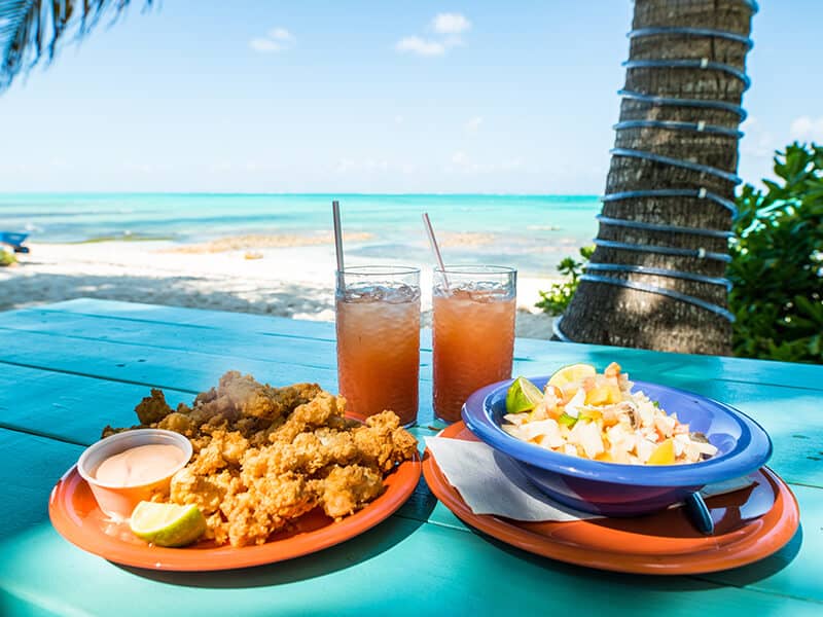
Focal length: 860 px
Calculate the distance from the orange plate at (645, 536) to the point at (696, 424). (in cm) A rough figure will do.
~13 cm
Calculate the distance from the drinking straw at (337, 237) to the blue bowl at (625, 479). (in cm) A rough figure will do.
~35 cm
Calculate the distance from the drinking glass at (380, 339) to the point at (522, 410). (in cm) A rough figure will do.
~17 cm
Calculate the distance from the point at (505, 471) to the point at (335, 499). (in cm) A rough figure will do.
~14 cm
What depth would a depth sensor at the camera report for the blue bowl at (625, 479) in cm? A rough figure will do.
The blue bowl at (625, 479) sits about 55 cm away.
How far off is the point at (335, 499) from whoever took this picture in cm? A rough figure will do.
The point at (335, 499) sits about 59 cm away.
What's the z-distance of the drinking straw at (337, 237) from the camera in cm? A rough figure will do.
Its depth is about 78 cm.
